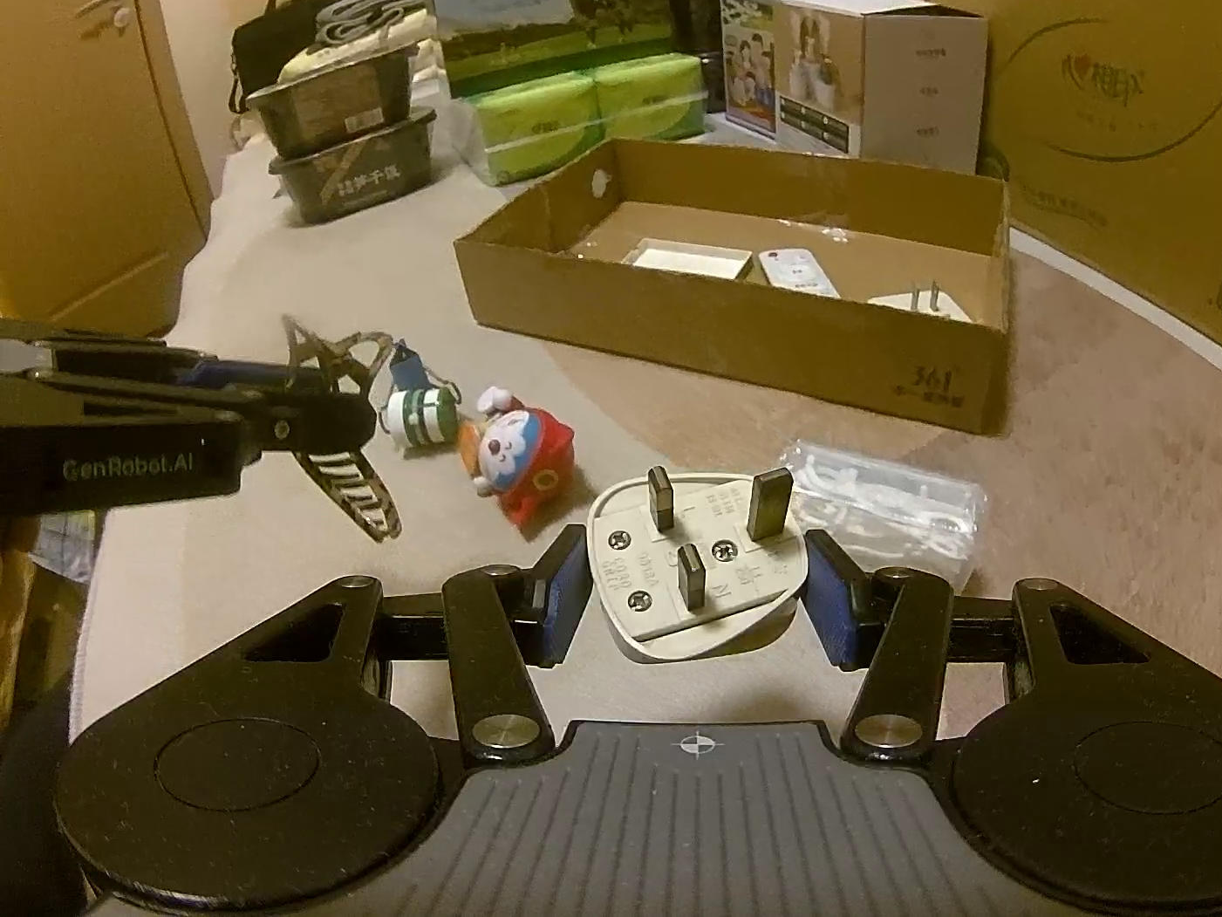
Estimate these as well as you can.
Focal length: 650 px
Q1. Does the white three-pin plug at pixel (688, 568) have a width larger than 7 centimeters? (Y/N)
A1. N

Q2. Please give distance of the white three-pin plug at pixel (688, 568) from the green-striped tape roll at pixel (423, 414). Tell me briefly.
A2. Looks like 25.6 centimeters.

